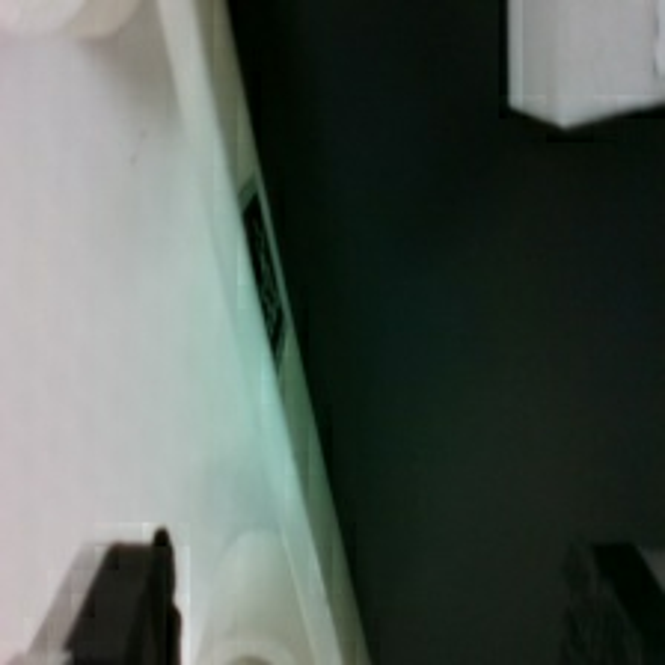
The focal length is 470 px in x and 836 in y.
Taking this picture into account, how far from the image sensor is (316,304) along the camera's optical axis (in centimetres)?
13.0

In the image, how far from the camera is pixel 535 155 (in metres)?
0.123

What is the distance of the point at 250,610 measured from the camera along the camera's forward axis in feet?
0.388

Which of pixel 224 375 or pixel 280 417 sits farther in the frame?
pixel 224 375

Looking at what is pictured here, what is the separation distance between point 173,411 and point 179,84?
5.8cm

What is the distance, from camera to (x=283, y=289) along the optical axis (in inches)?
5.01

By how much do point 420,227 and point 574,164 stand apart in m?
0.041

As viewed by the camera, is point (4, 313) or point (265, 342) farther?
point (4, 313)

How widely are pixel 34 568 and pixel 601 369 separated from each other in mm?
169

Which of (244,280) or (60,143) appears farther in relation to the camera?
(60,143)

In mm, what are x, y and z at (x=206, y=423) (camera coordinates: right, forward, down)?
(-37, 133, 15)

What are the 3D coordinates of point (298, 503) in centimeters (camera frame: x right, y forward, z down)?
(-0.9, 10.5, 2.2)

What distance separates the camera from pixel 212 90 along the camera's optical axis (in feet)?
0.306

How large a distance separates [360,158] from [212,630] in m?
0.079

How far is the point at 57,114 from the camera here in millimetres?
119

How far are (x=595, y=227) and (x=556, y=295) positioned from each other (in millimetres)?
14

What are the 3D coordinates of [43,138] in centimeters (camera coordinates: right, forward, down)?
(-7.5, 12.0, -2.7)

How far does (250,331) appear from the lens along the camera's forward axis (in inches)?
3.96

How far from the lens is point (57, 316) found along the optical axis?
0.418 ft

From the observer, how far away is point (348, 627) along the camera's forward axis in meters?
0.141
